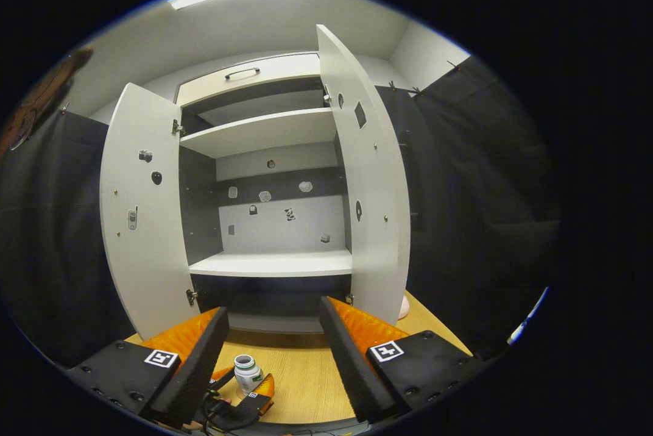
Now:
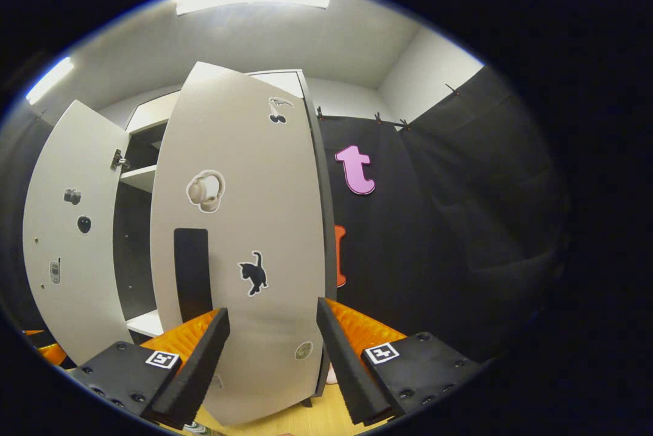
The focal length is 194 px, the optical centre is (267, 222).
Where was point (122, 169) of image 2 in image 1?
[180, 134]
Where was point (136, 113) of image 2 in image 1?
[180, 90]
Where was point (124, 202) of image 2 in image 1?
[184, 161]
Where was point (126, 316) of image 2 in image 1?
[189, 262]
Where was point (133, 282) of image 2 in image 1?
[194, 229]
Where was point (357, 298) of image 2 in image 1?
hidden
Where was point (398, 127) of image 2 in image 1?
[411, 94]
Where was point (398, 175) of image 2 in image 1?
[415, 134]
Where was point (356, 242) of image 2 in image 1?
hidden
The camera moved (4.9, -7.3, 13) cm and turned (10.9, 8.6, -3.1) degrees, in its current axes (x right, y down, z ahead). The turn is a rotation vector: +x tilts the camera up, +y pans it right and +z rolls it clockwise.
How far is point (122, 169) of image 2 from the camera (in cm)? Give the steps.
Same point in image 1: (180, 134)
Lens distortion: too large to triangulate
Estimated depth ≈ 41.2 cm
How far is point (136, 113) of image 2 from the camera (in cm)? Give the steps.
Same point in image 1: (180, 90)
Lens distortion: too large to triangulate
Estimated depth ≈ 42.5 cm
